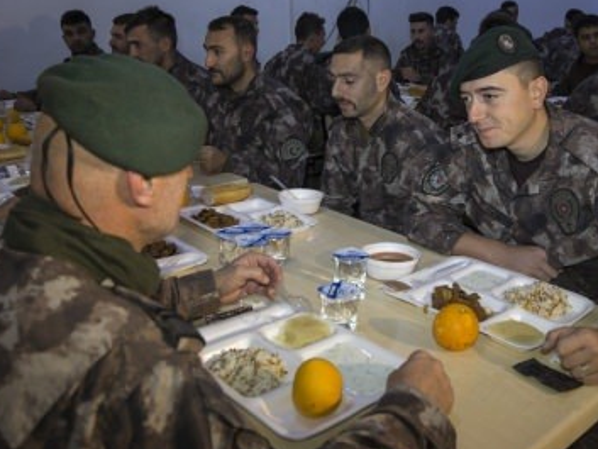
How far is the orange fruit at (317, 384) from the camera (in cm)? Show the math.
Endpoints: (317, 356), (317, 419)
Actual size ≈ 12.8 cm
Size in pixels = 419 - 356 = 63 px
Focal length ≈ 620 px
Depth = focal length × actual size / size in pixels = 620 × 12.8 / 63 = 126.0 cm
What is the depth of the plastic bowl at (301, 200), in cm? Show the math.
Endpoints: (278, 198), (321, 203)
Actual size ≈ 18.9 cm
Size in pixels = √((321 - 278)² + (203 - 198)²) = 43 px
Depth = focal length × actual size / size in pixels = 620 × 18.9 / 43 = 272.5 cm
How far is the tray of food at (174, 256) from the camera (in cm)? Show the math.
Endpoints: (149, 253), (205, 254)
Actual size ≈ 19.9 cm
Size in pixels = √((205 - 149)² + (254 - 253)²) = 56 px
Depth = focal length × actual size / size in pixels = 620 × 19.9 / 56 = 220.3 cm
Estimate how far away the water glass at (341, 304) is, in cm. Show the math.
Endpoints: (341, 279), (341, 326)
Actual size ≈ 13.0 cm
Size in pixels = 326 - 279 = 47 px
Depth = focal length × actual size / size in pixels = 620 × 13.0 / 47 = 171.5 cm
